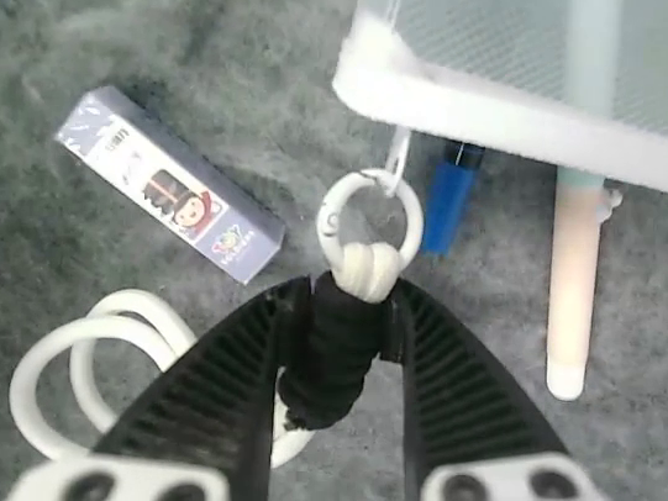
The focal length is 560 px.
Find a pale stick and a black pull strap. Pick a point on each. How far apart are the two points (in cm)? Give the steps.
Pale stick: at (573, 304), depth ≈ 16.3 cm
Black pull strap: at (331, 359), depth ≈ 12.6 cm
Offset in the image plane ≈ 6.8 cm
Depth offset = 16.3 - 12.6 = 3.7 cm
Straight-line distance = sqrt(offset in the image plane^2 + depth offset^2) = sqrt(6.8^2 + 3.7^2) = 7.7 cm
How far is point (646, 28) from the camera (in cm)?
13.7
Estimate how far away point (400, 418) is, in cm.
18.6
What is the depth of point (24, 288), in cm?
17.1
